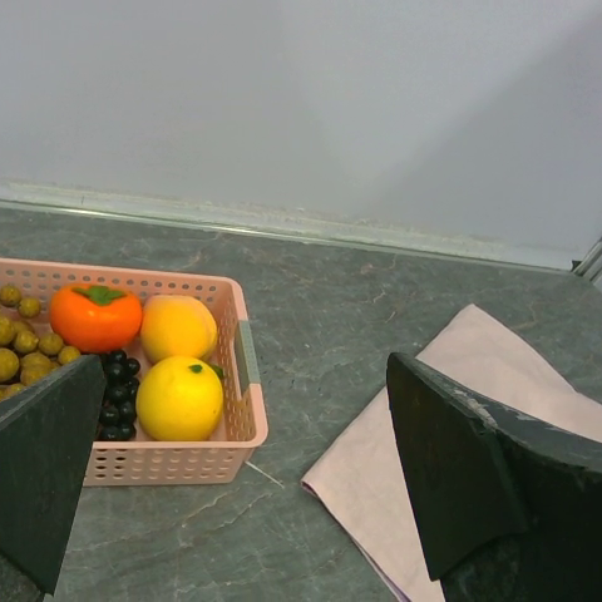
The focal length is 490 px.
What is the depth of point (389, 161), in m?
0.762
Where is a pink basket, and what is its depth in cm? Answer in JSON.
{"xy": [143, 460], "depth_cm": 39.7}
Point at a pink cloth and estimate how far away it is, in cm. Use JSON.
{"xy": [358, 477], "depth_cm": 47.2}
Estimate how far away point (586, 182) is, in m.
0.842
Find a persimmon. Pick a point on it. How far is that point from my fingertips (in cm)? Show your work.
Where the fingertips would meet: pixel (242, 363), depth ~ 14.9 cm
Persimmon: pixel (95, 316), depth ~ 45.7 cm
Ahead = object depth - fingertip depth = 45.7 - 14.9 = 30.8 cm
Right of the fingertips ~ -14.1 cm
Down from the fingertips ~ -0.4 cm
Total distance = sqrt(ahead**2 + right**2 + down**2) = sqrt(30.8**2 + (-14.1)**2 + (-0.4)**2) = 33.9 cm
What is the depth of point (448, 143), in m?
0.755
